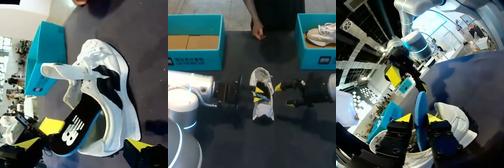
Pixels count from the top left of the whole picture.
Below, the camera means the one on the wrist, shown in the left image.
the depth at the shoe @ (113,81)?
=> ~22.0cm.
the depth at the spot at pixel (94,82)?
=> ~20.2cm.
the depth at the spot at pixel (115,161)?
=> ~23.2cm.
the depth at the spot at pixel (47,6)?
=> ~474.8cm.
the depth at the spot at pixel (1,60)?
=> ~607.5cm.
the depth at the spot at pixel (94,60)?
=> ~24.3cm.
